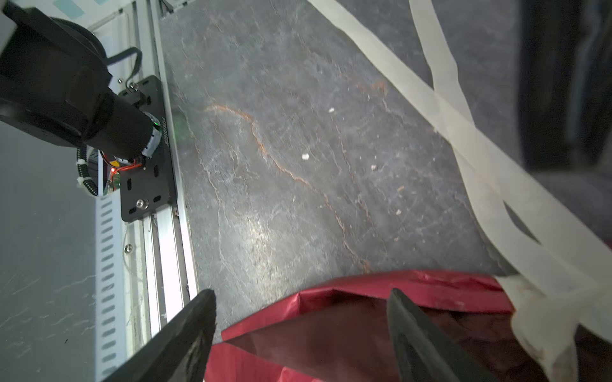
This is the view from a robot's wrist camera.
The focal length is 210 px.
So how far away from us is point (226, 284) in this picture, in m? 0.218 meters.
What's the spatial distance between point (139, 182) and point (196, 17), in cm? I'd say 26.7 centimeters.
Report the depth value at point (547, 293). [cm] The camera is 16.1 centimeters from point (547, 293).
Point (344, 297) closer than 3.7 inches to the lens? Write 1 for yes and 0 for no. 0
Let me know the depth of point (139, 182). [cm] That's 26.7 centimeters.
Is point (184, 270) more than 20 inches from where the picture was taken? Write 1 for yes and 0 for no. 0
